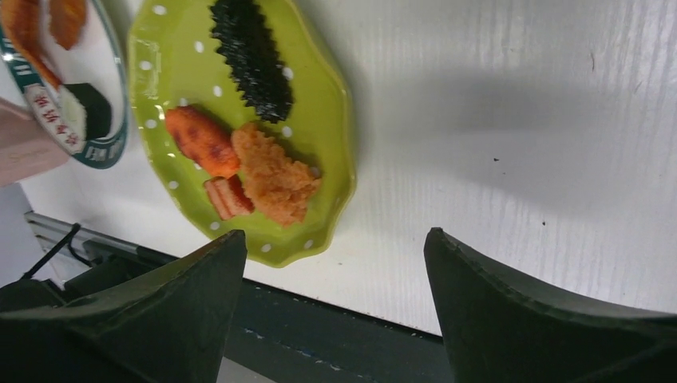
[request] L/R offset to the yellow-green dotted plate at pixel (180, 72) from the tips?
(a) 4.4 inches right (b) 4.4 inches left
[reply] (b) 4.4 inches left
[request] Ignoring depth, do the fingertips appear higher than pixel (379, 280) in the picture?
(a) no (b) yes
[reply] (b) yes
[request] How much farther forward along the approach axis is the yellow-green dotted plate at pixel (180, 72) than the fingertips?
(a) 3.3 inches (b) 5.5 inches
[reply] (b) 5.5 inches
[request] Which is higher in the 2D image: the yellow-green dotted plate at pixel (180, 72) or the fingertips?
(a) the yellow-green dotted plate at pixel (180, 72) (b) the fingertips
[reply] (a) the yellow-green dotted plate at pixel (180, 72)
